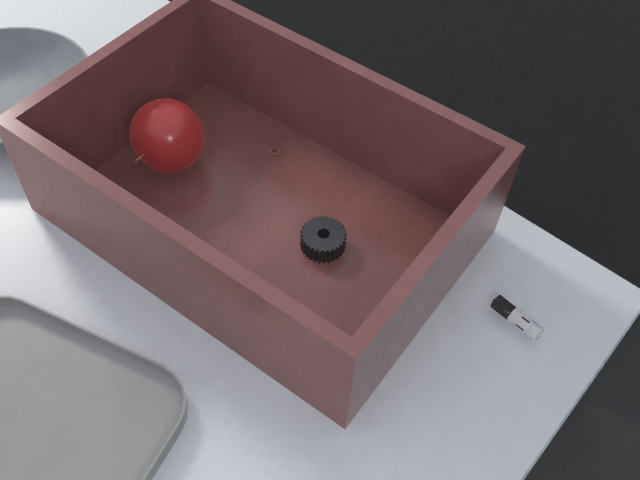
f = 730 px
(1) In this picture, how far from the camera is the battery at x=517, y=317 in cm? Round it. Answer in JSON.
Solution: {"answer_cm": 65}
(2) What distance separates the spot at x=62, y=152 from the camera in cm? Round it. Answer in JSON.
Solution: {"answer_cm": 60}
(3) Between the spot at x=332, y=310 and the spot at x=101, y=463, which is further from where the shot was taken? Answer in JSON.
Solution: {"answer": "spot at x=332, y=310"}
(4) How far away from the viewer does the gear at x=323, y=239 sit in cm? Round it. Answer in JSON.
Solution: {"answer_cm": 68}
(5) Let me know the depth of the spot at x=119, y=372. [cm] Round it. Answer in JSON.
Solution: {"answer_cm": 61}
(6) What's the depth to the spot at x=403, y=158 in cm? Round it. Answer in JSON.
Solution: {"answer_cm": 72}
(7) I want to know how far the battery at x=517, y=317 is from the gear at x=323, y=239. [cm] Round it. Answer in JSON.
Solution: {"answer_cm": 19}
